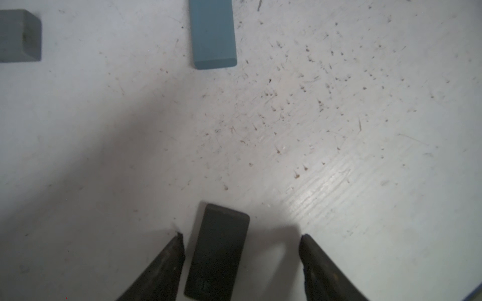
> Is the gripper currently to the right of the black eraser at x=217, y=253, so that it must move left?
yes
